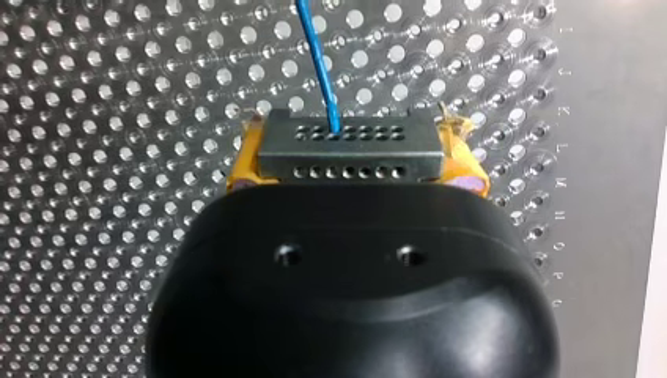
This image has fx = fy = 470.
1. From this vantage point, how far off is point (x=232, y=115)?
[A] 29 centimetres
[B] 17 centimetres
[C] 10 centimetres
A
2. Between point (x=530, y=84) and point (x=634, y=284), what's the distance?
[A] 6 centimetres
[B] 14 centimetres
B
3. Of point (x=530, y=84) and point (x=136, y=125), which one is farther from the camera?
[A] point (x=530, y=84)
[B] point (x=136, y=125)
B
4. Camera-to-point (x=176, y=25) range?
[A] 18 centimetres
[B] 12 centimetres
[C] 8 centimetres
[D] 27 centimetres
D
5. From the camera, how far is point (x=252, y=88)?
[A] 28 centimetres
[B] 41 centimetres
A
